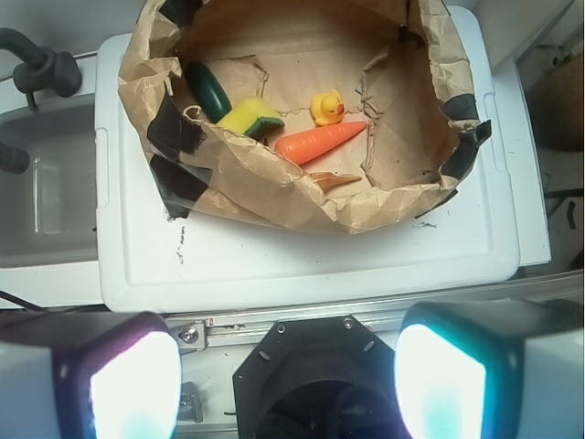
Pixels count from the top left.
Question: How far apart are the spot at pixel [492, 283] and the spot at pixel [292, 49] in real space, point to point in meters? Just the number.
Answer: 0.308

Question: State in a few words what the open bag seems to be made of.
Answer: Brown paper

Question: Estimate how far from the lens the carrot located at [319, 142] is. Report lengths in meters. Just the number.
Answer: 0.281

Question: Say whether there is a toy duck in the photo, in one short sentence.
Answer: Yes, there is a toy duck in the photo.

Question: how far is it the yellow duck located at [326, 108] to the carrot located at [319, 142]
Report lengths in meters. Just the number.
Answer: 0.032

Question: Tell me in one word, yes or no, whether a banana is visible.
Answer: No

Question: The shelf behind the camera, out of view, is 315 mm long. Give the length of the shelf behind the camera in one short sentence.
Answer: The shelf behind the camera is 315 mm long.

